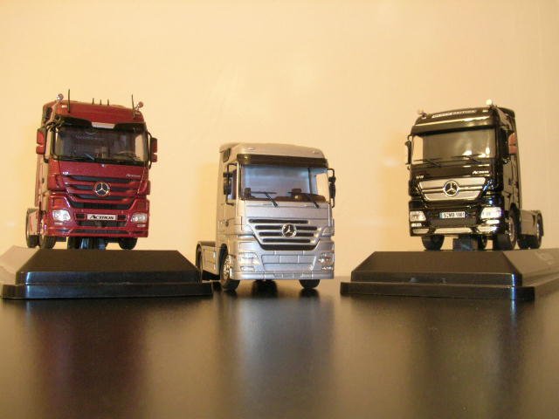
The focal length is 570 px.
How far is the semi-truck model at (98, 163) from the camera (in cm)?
38.1
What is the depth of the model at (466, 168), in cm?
39.3
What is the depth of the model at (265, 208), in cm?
37.6
